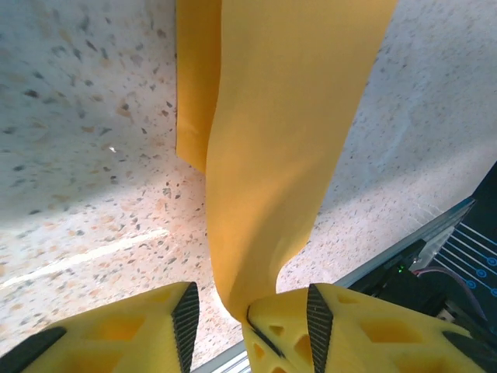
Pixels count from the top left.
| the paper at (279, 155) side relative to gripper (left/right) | right |
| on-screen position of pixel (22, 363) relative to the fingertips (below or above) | below |
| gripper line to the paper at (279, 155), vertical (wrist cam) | 22 millimeters up |
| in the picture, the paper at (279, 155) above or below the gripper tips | above |
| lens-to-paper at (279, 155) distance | 138 millimeters |
